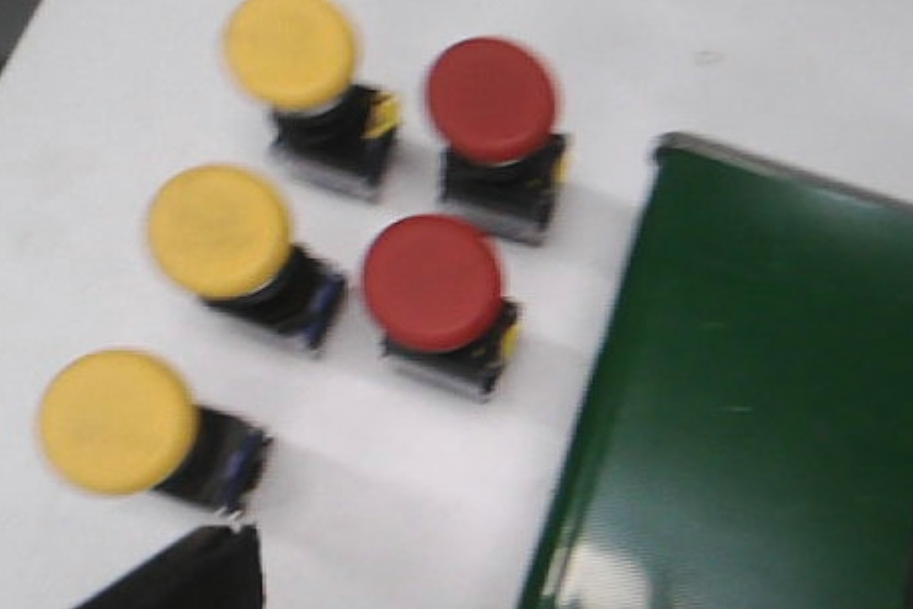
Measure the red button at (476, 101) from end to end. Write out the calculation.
True size ≈ 3.5 cm
Endpoints: (427, 101), (555, 101)
Size in pixels = 555 - 427 = 128 px
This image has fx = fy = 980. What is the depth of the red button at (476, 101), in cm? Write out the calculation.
Distance = focal length × true size / size in pixels = 980 × 3.5 / 128 = 26.8 cm
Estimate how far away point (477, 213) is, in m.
0.322
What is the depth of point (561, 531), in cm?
24.9
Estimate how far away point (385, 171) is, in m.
0.339
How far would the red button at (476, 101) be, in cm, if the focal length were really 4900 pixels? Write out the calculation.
Distance = focal length × true size / size in pixels = 4900 × 3.5 / 128 = 134.0 cm
